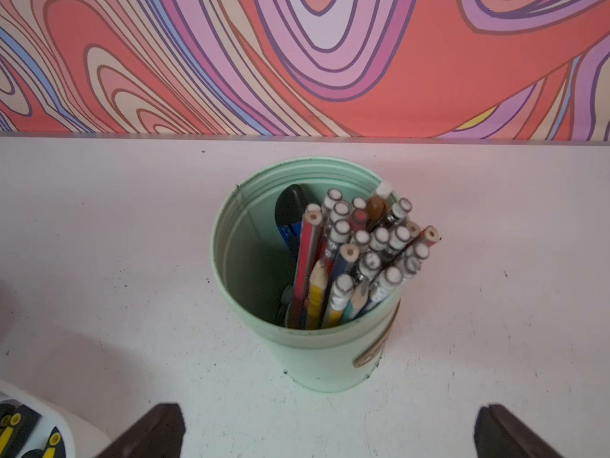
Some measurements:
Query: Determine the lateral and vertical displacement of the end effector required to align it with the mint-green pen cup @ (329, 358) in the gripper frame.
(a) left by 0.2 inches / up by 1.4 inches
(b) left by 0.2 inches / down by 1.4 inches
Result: b
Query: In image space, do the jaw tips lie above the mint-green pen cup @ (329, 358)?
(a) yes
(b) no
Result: b
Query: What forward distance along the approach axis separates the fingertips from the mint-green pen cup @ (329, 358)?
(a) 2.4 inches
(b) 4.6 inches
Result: a
